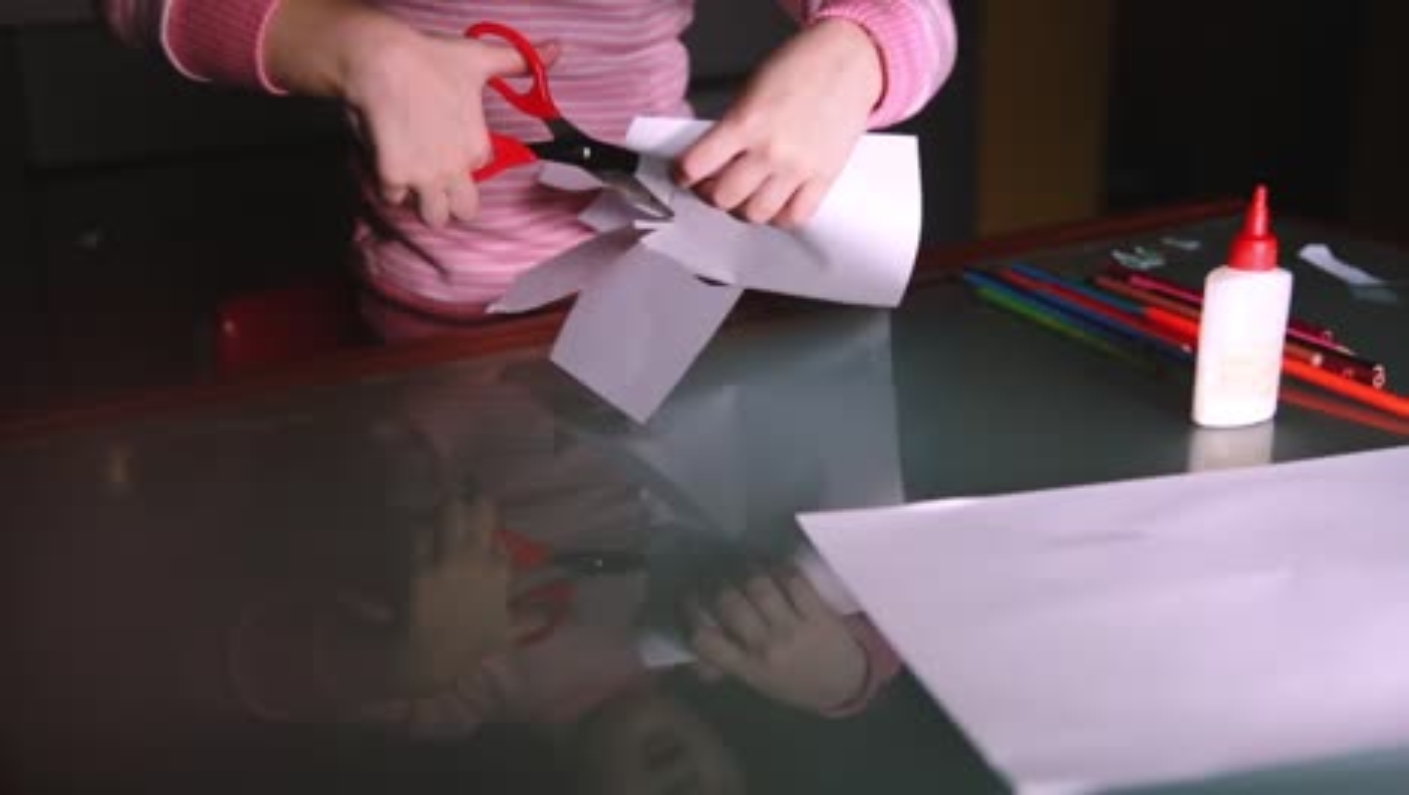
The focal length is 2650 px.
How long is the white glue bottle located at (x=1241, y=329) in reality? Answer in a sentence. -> In real life, the white glue bottle located at (x=1241, y=329) is about 0.4 ft long.
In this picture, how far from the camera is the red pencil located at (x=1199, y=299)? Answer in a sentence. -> In camera coordinates, the red pencil located at (x=1199, y=299) has a depth of 4.5 ft.
